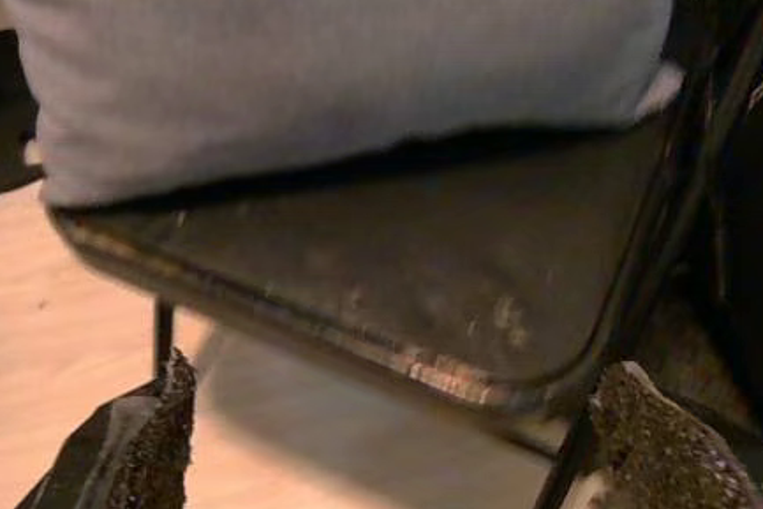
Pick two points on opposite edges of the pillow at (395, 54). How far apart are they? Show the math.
Physical size ≈ 35.8 cm
Opposite edges: (22, 54), (658, 54)
Size in the image = 658 - 22 = 636 px
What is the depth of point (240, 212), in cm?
43.8
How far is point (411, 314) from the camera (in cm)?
39.8
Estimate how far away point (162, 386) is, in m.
0.099
